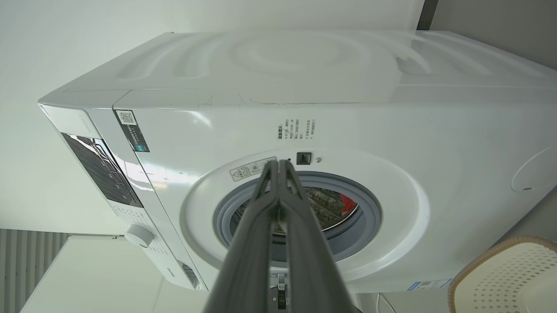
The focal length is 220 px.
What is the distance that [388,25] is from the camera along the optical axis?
739mm

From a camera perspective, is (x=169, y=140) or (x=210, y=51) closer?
(x=169, y=140)

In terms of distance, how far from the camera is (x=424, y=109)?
0.884 feet

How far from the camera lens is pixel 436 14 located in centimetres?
69.6

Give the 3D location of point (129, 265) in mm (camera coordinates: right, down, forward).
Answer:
(-851, 621, 1222)

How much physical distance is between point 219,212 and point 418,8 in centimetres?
87.0

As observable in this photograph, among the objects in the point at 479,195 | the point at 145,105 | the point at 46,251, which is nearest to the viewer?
the point at 145,105

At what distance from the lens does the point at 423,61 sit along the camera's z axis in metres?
0.41

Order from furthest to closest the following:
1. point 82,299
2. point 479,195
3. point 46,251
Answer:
point 46,251, point 82,299, point 479,195

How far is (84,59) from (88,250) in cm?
117.1

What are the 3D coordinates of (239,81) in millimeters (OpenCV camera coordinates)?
(-59, -112, 325)

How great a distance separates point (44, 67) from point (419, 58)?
1.23 m

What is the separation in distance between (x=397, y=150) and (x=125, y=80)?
413 millimetres

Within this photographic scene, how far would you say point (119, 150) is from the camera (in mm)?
308

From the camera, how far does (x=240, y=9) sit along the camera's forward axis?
70.9cm

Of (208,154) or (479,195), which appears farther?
(479,195)

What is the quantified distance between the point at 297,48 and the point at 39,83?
104.2cm

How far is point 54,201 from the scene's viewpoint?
3.907 feet

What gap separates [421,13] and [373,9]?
164 mm

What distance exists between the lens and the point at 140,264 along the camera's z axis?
121.8 cm

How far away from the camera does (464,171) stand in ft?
1.11

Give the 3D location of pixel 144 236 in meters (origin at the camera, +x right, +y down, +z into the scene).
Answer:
(-0.278, 0.165, 0.447)
